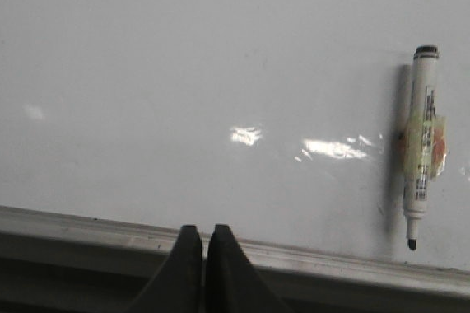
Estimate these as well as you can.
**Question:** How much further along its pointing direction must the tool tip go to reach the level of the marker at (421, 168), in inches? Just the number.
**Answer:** 5.7

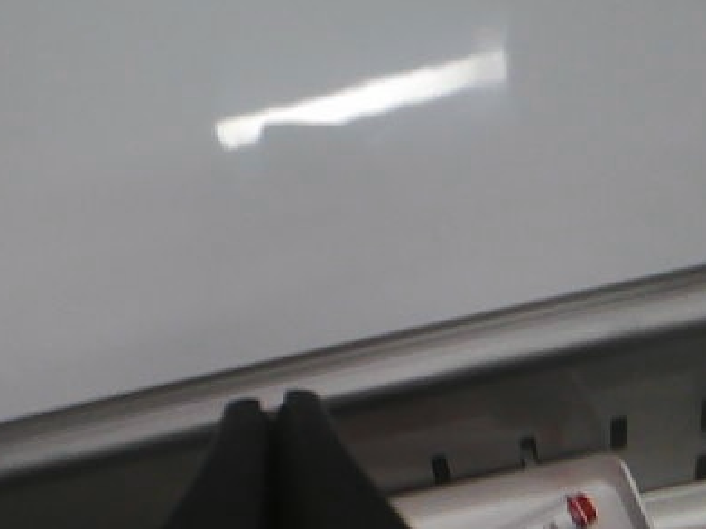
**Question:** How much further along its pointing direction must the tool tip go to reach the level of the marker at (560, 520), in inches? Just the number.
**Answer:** 9.3

